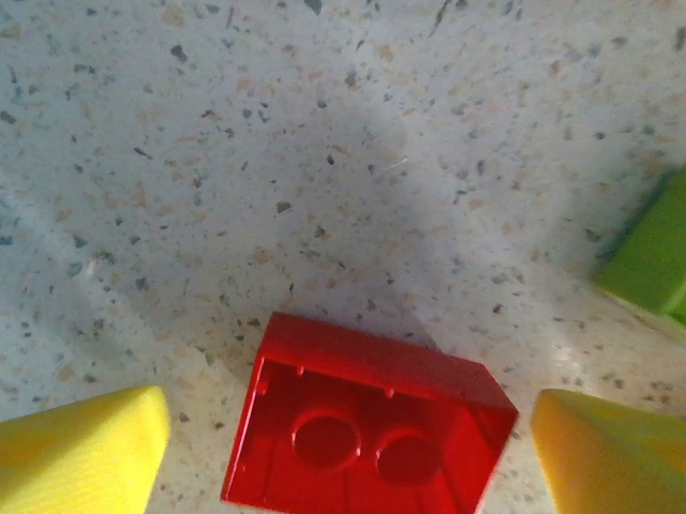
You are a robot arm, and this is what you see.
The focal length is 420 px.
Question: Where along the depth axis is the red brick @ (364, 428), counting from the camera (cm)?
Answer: ~8.0 centimetres

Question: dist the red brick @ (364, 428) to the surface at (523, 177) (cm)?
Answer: ~6.1 centimetres

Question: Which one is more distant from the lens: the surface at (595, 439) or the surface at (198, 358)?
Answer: the surface at (198, 358)

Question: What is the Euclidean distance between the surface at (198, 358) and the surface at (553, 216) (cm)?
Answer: ~8.5 centimetres

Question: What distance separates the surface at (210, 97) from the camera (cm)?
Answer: ~8.2 centimetres

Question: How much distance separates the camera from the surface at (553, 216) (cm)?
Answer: ~8.9 centimetres

